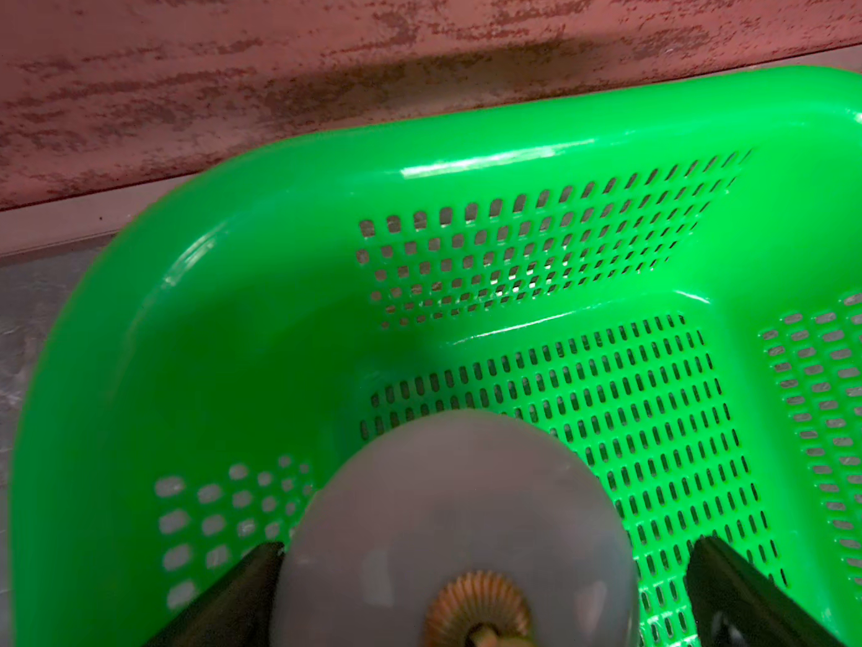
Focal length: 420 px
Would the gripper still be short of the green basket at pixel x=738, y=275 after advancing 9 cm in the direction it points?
yes
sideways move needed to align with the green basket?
11.5 cm to the right, more or less.
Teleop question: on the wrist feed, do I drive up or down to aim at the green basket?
Shift up.
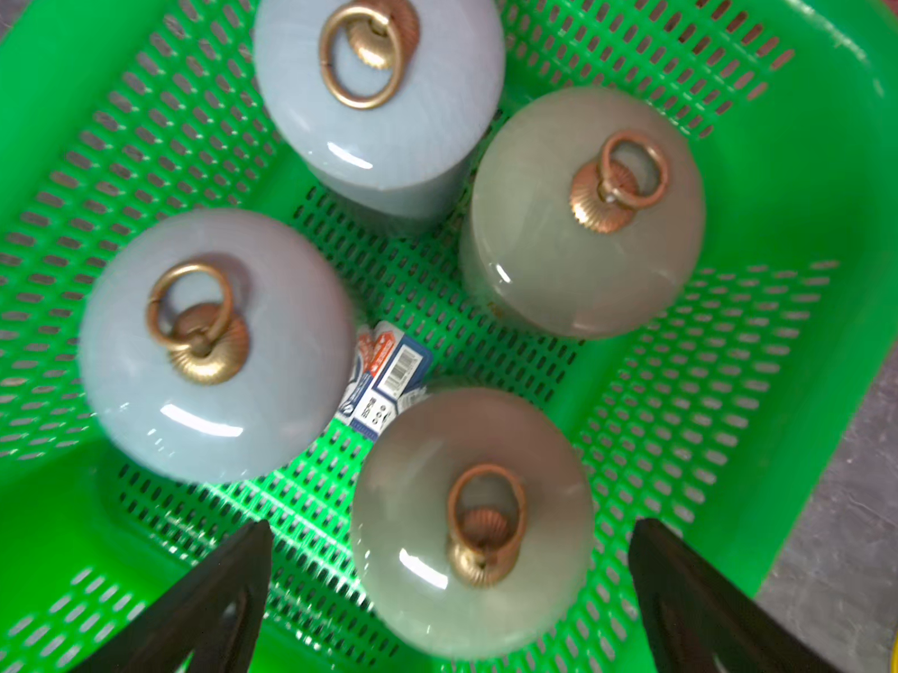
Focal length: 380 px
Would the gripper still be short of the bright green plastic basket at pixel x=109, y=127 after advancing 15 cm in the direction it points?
no
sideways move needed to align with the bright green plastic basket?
11.0 cm to the left, more or less.
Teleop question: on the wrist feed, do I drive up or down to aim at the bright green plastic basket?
Shift up.
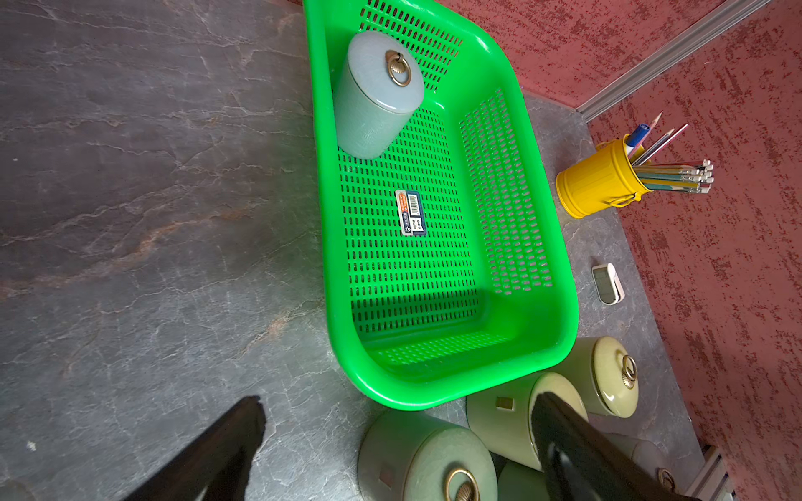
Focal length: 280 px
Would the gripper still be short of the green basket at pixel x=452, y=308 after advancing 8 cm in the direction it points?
yes
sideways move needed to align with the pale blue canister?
1.5 cm to the left, more or less.
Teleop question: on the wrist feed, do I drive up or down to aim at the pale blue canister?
Shift up.
